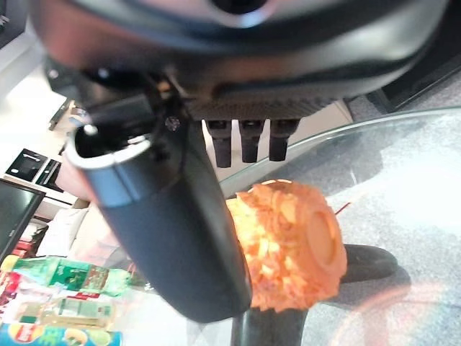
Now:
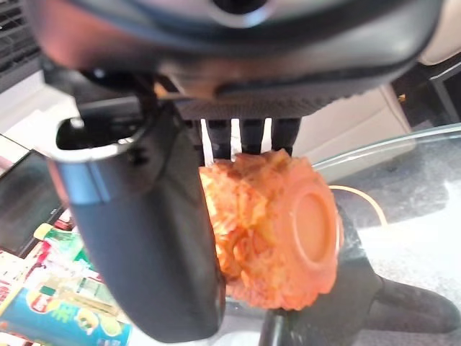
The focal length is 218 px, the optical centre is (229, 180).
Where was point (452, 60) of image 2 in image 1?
hidden
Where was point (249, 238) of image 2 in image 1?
hidden
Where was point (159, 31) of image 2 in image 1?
on the gripper
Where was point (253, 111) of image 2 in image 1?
on the gripper
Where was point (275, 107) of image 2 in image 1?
on the gripper
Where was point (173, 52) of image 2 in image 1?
on the gripper
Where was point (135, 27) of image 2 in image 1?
on the gripper
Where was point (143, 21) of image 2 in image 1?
on the gripper
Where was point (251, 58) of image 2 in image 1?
on the gripper
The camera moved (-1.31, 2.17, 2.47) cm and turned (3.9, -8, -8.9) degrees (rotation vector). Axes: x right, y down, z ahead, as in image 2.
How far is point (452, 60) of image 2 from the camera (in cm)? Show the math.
Same point in image 1: hidden, so can't triangulate
Depth by eye: about 41.0 cm
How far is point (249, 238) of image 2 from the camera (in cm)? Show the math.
Same point in image 1: hidden, so can't triangulate
Depth by eye: about 9.8 cm
